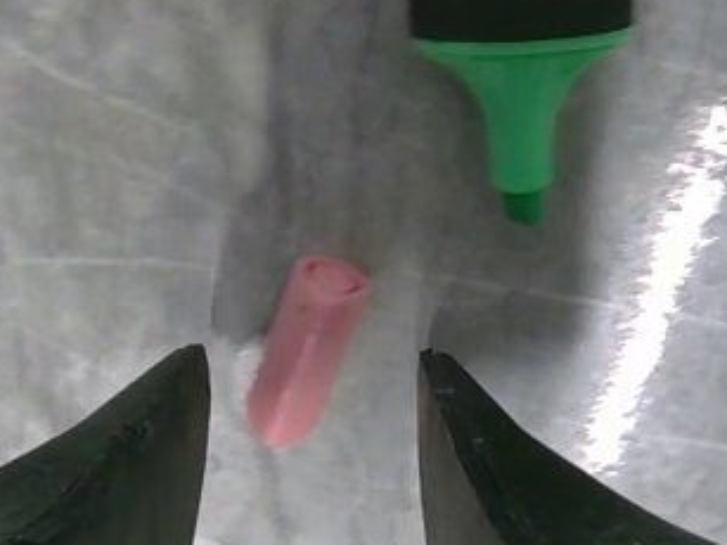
Input: Does the reddish-pink cap near (320, 309) or the green cap near (517, 79) sit farther from the camera?
Output: reddish-pink cap
Input: What's the straight distance from the green cap near (517, 79) over to the reddish-pink cap near (320, 309) (inches)? Roughly is fine. Just the number.
Output: 2
Input: Please check if the reddish-pink cap near (320, 309)'s width goes beyond 0.9 inches.
Output: Nope
